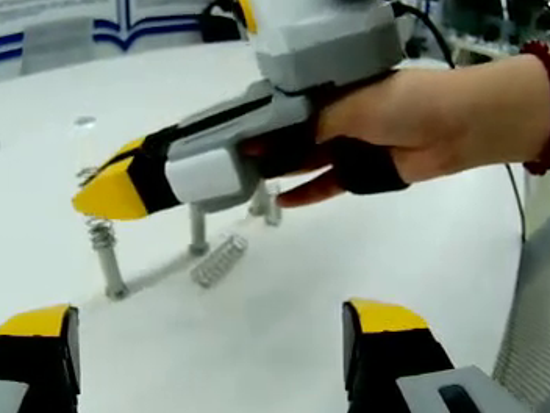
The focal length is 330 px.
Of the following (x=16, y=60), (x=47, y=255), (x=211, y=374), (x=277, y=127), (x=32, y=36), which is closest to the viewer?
(x=277, y=127)

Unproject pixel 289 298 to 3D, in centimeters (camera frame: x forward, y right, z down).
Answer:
(23.1, 1.2, 6.5)

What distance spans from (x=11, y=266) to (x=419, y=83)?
30.5 centimetres

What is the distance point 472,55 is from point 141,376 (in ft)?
19.143

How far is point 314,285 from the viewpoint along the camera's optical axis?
0.244 m

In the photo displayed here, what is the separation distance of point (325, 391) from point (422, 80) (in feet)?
0.560

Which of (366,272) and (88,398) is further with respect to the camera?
(366,272)

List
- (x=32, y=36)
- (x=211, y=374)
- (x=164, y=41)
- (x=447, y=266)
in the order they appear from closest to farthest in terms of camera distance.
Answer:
(x=211, y=374)
(x=447, y=266)
(x=32, y=36)
(x=164, y=41)

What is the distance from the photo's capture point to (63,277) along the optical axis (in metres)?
0.212

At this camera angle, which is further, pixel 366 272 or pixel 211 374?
pixel 366 272

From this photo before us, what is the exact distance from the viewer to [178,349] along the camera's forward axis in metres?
0.186

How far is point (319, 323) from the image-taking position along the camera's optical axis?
21.5cm

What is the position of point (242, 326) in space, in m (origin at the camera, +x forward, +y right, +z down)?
(0.208, -0.018, 0.079)

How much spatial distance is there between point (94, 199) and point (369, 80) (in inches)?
5.68

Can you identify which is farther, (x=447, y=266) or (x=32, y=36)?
(x=32, y=36)

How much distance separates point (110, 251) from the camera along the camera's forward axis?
0.607ft

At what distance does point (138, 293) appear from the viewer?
21.6 centimetres

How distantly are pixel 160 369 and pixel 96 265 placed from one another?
106mm

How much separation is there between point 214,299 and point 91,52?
64.97 inches

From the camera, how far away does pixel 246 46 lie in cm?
119.7

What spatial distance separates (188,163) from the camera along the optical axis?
0.131 metres

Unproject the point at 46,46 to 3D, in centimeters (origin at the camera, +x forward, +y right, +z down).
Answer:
(127.8, -118.2, -82.2)

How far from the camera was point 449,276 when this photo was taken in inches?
10.03
